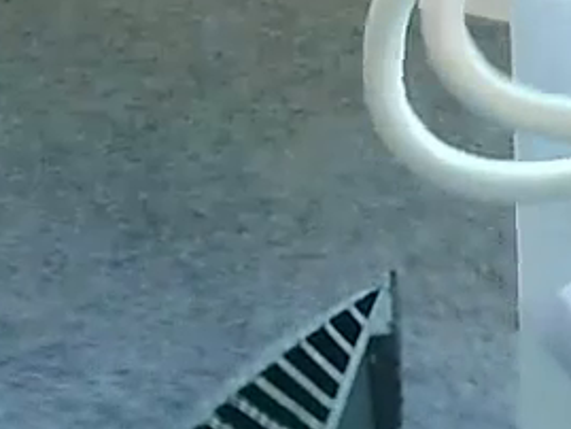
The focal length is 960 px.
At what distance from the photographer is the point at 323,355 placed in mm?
119

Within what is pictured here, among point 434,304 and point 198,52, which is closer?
point 434,304

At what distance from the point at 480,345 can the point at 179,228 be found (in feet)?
0.430

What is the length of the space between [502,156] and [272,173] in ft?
0.369

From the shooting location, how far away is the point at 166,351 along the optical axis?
357mm

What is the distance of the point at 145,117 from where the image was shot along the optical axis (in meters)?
0.453

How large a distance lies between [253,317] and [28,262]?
0.088 m

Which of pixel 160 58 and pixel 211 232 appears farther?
pixel 160 58

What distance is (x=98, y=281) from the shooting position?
37.9cm

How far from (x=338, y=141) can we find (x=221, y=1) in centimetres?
13.1

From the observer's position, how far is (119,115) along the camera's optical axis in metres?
0.453

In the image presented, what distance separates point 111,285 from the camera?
37.9 cm

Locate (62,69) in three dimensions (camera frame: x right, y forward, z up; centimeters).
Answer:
(-10.5, 47.6, 7.0)

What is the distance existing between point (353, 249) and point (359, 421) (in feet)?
0.933

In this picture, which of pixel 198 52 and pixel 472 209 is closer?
pixel 472 209

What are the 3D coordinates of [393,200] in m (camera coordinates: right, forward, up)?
(0.048, 0.423, 0.006)

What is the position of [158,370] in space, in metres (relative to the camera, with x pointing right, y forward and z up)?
(-0.044, 0.351, -0.054)

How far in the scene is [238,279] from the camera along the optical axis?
384mm

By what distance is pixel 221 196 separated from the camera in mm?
418

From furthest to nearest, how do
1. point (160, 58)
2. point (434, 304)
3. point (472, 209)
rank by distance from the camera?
point (160, 58) > point (472, 209) > point (434, 304)

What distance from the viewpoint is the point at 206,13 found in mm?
522

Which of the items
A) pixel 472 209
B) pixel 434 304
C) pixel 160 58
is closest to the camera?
pixel 434 304

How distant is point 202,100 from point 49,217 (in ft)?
0.325
